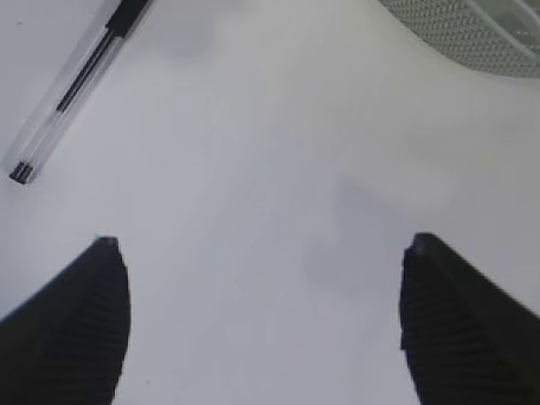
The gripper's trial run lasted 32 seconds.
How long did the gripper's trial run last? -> 32 seconds
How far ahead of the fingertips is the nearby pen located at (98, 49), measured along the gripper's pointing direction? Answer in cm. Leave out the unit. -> 17.6
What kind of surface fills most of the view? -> It is a plain, smooth, whitish surface.
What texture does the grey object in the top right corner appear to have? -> A fine, mesh-like texture
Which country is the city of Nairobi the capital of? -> Kenya
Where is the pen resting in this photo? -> The pen is lying on the pale surface.
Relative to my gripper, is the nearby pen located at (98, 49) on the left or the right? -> left
